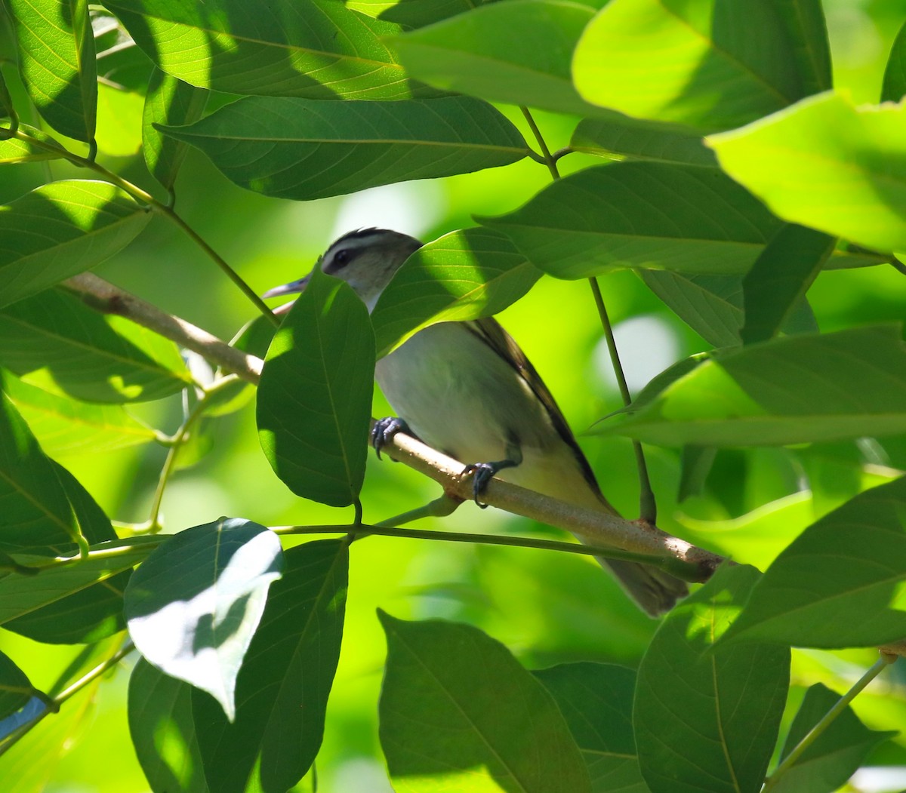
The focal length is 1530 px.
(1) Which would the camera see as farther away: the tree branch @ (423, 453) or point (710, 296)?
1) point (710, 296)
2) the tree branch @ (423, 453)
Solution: 2
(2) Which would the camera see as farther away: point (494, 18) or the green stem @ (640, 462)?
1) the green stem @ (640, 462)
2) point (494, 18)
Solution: 1
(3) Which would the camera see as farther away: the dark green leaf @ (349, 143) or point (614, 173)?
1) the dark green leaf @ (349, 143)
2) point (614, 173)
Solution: 1
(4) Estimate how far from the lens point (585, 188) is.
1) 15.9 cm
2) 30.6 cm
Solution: 2
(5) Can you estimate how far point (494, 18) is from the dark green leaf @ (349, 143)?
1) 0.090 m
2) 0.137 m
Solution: 1
